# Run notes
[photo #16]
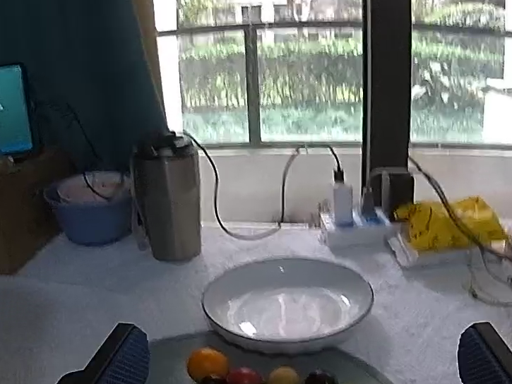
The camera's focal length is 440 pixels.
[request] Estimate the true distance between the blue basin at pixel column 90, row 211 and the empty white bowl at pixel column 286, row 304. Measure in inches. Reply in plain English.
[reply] Approximately 12.6 in.
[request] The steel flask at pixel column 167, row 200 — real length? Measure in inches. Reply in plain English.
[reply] About 7.0 in, I think.
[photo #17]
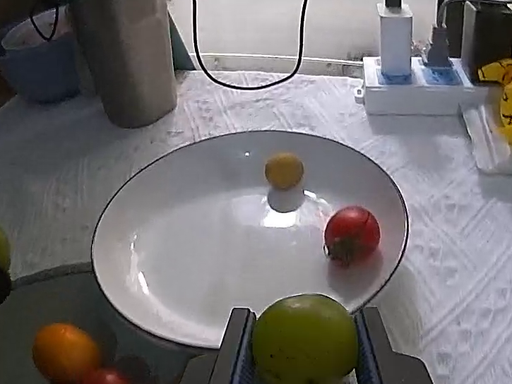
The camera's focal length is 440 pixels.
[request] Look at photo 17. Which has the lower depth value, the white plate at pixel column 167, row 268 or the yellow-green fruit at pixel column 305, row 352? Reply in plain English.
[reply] The nearer one is the yellow-green fruit.
